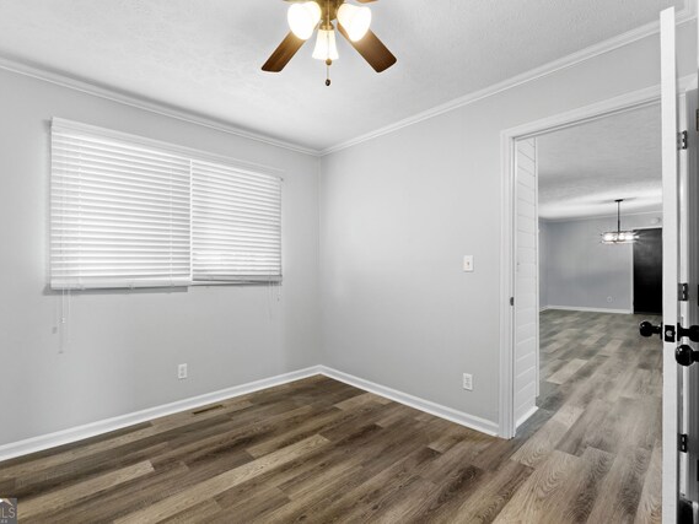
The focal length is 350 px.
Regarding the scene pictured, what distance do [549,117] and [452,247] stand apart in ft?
3.62

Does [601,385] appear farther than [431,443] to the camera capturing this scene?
Yes

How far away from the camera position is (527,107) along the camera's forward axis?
2540mm

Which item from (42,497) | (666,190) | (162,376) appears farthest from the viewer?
(162,376)

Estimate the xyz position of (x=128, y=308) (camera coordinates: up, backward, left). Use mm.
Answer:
(-366, -2695, 1736)

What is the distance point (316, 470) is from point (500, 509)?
1027 millimetres

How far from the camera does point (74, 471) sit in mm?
2072

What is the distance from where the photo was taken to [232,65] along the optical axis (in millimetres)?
2309

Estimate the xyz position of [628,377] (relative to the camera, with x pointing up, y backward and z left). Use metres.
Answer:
(-1.26, -4.04, -3.04)

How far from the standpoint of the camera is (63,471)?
6.79 ft

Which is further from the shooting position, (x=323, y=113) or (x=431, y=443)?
(x=323, y=113)

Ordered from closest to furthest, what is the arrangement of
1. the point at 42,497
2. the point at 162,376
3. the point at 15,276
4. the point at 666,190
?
the point at 666,190 < the point at 42,497 < the point at 15,276 < the point at 162,376

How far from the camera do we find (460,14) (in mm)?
1902

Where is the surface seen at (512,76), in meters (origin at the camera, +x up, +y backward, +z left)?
(1.30, -2.54, -1.14)

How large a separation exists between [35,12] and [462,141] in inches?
110

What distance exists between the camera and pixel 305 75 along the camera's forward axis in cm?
246

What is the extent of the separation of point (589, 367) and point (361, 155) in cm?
373

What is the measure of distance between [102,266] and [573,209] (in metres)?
9.15

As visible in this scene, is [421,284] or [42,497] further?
[421,284]

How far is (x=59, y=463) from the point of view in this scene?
2152 millimetres

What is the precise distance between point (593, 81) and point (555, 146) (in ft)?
6.56

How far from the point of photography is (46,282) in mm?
2347

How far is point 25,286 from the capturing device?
227 cm
